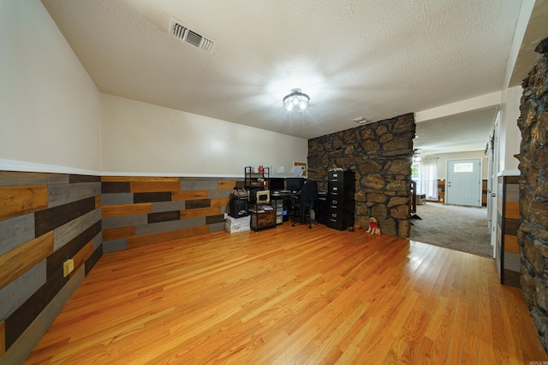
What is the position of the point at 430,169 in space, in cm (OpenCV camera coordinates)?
(746, -61, 793)

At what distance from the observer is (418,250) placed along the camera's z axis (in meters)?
2.66

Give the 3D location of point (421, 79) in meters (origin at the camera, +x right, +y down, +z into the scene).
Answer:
(1.83, -1.28, 2.06)

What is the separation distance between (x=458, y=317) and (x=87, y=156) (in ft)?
13.3

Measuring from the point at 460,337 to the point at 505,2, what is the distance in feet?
7.82

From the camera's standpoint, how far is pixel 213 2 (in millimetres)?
1181

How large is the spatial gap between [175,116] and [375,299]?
12.6ft

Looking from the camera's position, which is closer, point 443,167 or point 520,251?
point 520,251

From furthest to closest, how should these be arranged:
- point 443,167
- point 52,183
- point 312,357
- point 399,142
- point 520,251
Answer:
point 443,167
point 399,142
point 520,251
point 52,183
point 312,357

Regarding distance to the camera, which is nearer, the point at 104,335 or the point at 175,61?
the point at 104,335

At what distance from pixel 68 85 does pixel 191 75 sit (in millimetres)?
1113

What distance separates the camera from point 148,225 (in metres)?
2.72

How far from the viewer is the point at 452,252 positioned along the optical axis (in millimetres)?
2568

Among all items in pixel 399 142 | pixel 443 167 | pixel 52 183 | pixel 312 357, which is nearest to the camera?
pixel 312 357

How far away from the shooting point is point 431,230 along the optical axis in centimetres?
367

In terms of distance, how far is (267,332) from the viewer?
3.96 feet

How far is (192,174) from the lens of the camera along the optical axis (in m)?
3.18

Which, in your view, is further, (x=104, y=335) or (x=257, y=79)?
(x=257, y=79)

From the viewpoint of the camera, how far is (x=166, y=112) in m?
2.92

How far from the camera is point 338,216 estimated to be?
12.0 feet

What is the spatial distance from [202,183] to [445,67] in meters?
3.81

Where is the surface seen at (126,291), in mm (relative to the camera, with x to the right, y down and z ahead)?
(-1451, 1076, 1630)

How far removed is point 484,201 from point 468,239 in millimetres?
5790
